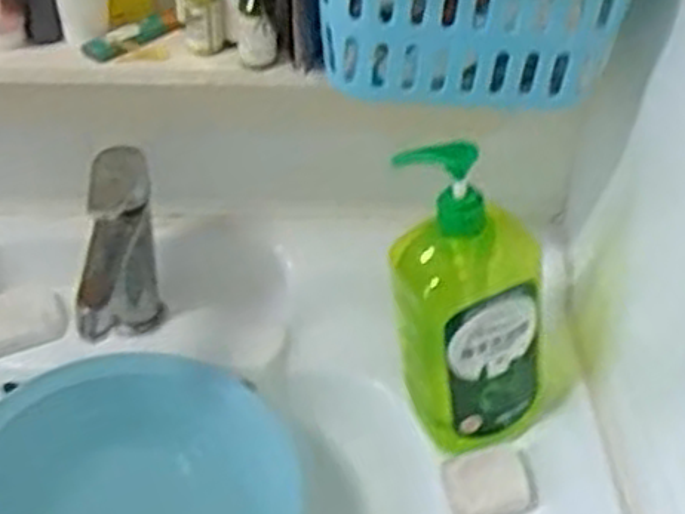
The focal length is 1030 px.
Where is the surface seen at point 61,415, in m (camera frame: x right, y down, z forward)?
(-0.242, 0.136, 0.893)

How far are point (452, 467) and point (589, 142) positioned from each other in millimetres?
311

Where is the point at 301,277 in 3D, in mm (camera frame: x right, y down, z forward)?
(-38, 19, 964)

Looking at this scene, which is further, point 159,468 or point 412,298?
point 159,468

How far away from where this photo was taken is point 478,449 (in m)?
0.862

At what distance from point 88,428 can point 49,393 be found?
4.6cm

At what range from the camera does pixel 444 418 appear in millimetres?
848

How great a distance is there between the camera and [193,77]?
30.41 inches

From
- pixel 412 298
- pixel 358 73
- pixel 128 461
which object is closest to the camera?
pixel 358 73

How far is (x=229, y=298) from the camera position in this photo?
986mm

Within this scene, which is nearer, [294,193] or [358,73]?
[358,73]

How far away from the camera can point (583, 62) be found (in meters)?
0.702

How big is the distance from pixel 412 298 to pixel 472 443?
0.146 meters

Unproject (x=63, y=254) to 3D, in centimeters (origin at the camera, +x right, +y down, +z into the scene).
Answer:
(-26.0, -0.3, 95.4)

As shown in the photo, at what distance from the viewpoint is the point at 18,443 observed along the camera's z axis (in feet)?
2.894

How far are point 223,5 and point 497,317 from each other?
310 mm

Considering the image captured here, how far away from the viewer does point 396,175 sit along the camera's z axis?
0.965 m

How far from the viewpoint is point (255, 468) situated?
3.009 feet

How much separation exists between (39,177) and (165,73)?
240 millimetres

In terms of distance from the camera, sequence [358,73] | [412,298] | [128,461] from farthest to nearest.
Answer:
[128,461]
[412,298]
[358,73]

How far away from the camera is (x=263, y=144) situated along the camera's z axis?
38.10 inches

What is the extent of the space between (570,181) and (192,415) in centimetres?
40.2

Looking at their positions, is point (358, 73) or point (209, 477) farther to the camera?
point (209, 477)
